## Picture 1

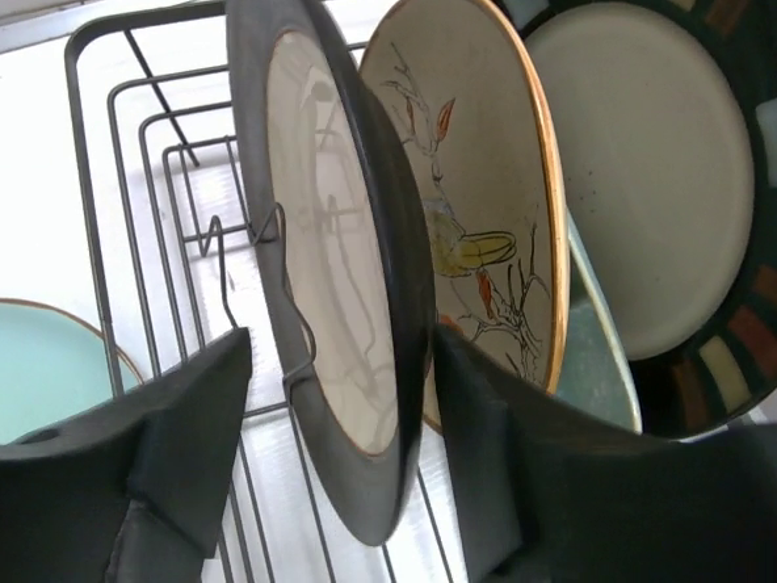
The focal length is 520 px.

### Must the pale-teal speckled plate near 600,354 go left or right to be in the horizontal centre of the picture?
Left.

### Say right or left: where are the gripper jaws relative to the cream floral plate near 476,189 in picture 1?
Left.

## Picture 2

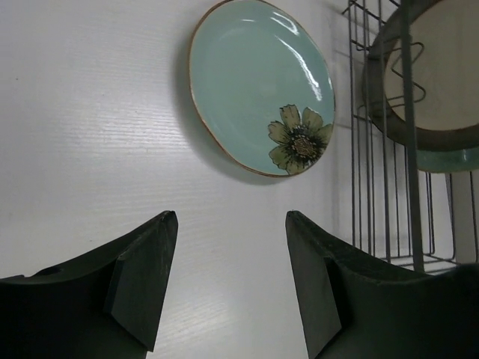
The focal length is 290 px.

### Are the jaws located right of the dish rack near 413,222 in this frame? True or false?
False.

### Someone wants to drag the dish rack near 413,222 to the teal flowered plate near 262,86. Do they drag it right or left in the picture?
Left.

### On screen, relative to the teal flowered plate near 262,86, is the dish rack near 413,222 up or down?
Down.

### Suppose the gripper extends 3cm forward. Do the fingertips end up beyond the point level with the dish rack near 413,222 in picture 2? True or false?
False.

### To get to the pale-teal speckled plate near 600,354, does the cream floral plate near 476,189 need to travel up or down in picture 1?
Down.

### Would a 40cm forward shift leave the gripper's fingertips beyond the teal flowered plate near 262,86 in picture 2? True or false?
True.

